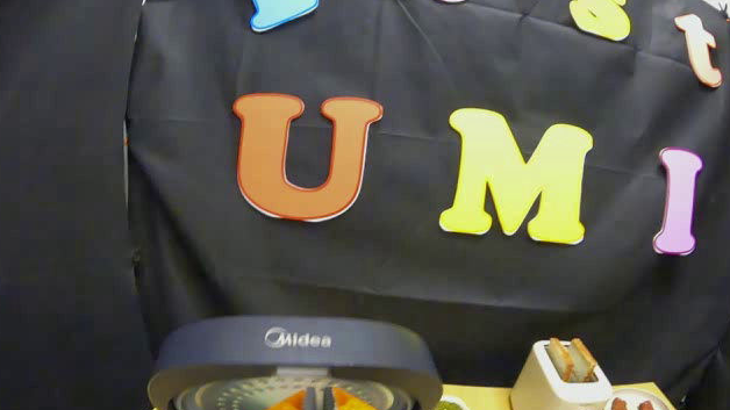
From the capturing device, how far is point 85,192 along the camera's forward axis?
24.34 inches

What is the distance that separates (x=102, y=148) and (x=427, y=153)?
69.2cm

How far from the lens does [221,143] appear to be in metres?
0.750

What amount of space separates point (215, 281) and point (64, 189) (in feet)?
1.351

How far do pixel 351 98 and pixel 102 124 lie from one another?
543mm

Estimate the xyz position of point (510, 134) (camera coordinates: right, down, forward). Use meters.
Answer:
(0.302, -0.169, 0.715)

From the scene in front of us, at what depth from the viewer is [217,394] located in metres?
0.207

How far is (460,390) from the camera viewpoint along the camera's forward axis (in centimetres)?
62.3

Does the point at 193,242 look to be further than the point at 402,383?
Yes

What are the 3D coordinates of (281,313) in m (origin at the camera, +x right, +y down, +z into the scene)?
(-0.177, 0.263, 0.751)

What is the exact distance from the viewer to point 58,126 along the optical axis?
535 mm

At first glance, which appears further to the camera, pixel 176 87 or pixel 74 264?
pixel 176 87

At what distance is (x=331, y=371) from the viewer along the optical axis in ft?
0.582

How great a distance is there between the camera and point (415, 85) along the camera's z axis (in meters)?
0.724

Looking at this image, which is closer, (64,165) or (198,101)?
(64,165)

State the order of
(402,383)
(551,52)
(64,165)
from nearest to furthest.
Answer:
(402,383) → (64,165) → (551,52)

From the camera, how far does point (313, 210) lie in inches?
29.74

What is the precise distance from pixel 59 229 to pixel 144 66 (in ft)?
1.506

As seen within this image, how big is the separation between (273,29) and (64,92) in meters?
0.474

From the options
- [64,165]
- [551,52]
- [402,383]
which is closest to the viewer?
[402,383]

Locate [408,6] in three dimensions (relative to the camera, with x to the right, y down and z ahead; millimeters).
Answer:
(104, -494, 700)

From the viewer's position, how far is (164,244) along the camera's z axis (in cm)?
77.0

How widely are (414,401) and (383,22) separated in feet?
2.524
